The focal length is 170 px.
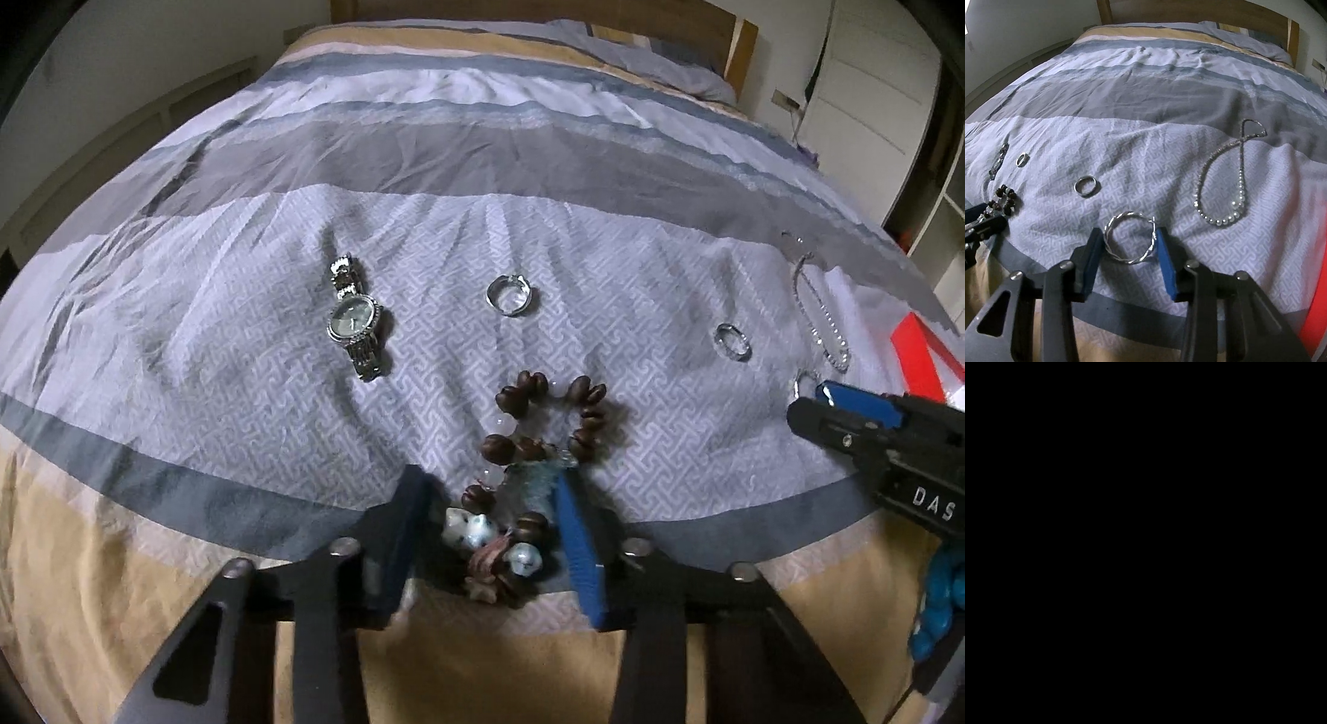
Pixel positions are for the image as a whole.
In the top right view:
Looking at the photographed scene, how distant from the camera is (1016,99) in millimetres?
330

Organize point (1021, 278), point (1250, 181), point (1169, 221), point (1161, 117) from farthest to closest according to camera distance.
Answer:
point (1161, 117)
point (1250, 181)
point (1169, 221)
point (1021, 278)

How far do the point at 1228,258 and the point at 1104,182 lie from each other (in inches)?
4.54

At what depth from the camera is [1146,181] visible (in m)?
0.143

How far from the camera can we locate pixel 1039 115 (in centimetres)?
24.1

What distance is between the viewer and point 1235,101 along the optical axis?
8.95 inches

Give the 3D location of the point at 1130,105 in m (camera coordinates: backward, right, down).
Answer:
(-0.218, -0.019, -0.103)

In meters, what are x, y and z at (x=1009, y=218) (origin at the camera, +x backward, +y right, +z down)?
(-0.129, -0.136, 0.037)

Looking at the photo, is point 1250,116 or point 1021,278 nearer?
point 1021,278

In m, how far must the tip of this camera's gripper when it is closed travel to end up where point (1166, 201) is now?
0.037

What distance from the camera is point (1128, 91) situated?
0.815 ft

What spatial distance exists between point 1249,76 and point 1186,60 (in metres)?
0.180

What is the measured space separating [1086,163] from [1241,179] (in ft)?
0.486

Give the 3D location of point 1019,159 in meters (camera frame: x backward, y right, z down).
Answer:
(-0.177, -0.163, -0.030)

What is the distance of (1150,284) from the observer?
9.5 cm

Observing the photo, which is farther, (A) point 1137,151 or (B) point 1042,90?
(B) point 1042,90

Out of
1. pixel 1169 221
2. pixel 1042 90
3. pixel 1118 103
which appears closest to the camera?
pixel 1169 221

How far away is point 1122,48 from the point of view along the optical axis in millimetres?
576

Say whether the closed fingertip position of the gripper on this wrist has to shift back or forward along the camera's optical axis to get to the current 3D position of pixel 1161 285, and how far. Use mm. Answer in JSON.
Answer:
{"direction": "back", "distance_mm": 34}

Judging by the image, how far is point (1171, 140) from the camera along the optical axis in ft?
0.557

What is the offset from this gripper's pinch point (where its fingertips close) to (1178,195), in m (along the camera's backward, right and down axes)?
(-0.006, 0.037, -0.030)

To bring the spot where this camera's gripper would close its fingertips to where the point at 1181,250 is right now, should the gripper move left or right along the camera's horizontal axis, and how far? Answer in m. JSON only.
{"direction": "right", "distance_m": 0.033}

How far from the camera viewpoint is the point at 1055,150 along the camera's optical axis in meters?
0.176

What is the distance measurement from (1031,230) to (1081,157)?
0.086 m

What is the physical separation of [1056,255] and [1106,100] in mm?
222

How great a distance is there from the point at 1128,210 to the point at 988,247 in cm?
15.3

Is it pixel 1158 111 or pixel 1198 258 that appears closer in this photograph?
pixel 1198 258
